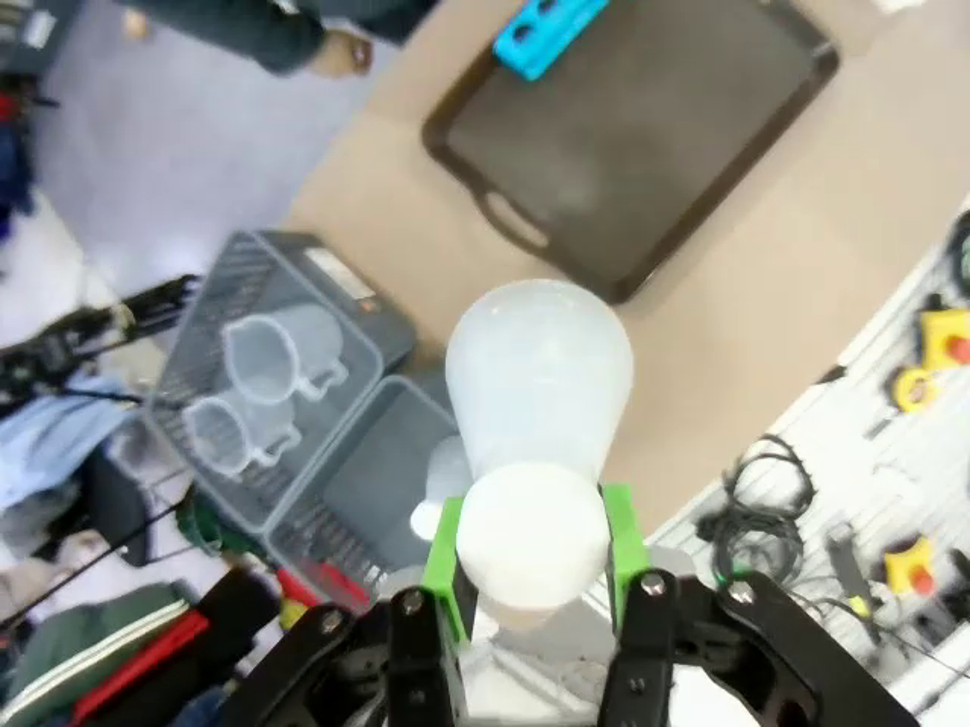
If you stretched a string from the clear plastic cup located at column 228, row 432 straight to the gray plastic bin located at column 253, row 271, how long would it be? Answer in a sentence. That's roughly 8.2 in.
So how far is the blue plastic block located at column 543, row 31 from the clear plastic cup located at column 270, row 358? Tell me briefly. Straight line: 19.1 in.
